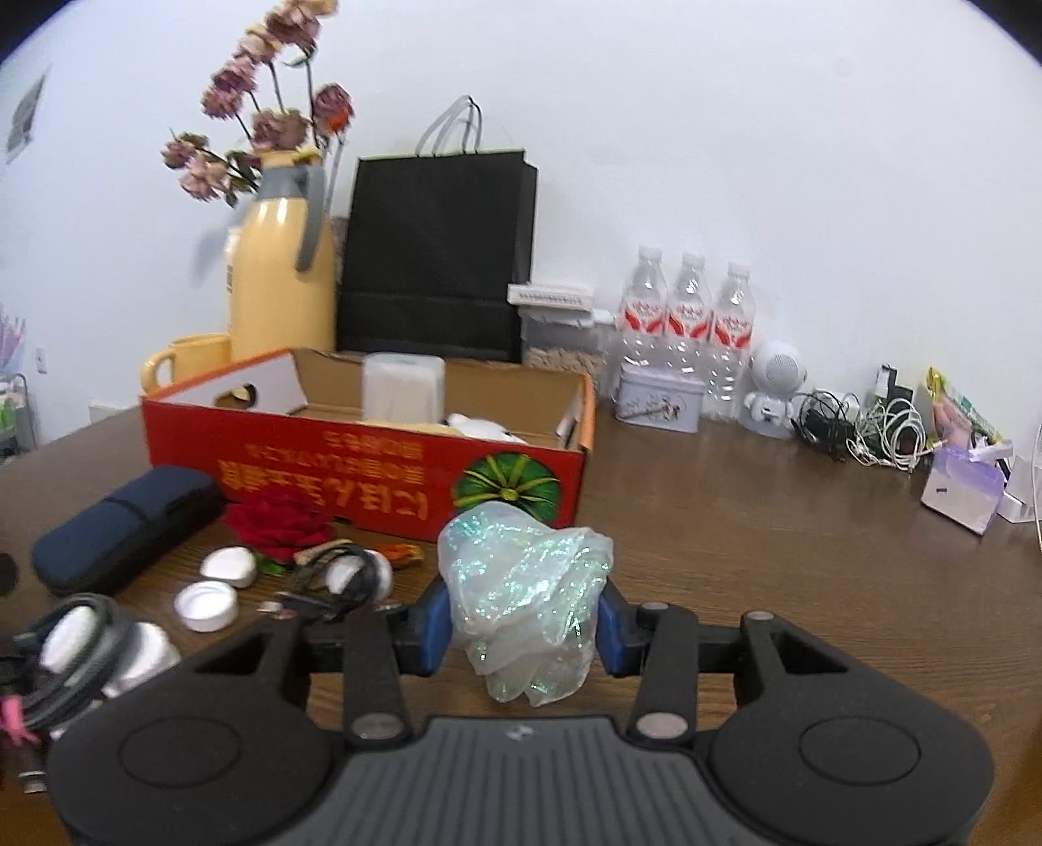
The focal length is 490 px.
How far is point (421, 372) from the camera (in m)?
0.372
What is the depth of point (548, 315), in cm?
54.1
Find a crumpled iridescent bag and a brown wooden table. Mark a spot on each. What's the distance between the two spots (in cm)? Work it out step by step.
Crumpled iridescent bag: pixel (525, 586), depth ~ 11.9 cm
Brown wooden table: pixel (749, 541), depth ~ 32.3 cm
Difference across the image ~ 16.7 cm
Depth difference = 32.3 - 11.9 = 20.4 cm
Distance = sqrt(difference across the image**2 + depth difference**2) = sqrt(16.7**2 + 20.4**2) = 26.4 cm
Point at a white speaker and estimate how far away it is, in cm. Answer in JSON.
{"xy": [775, 388], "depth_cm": 59.4}
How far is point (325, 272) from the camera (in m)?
0.513
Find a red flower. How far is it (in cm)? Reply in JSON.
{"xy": [277, 524], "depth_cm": 23.7}
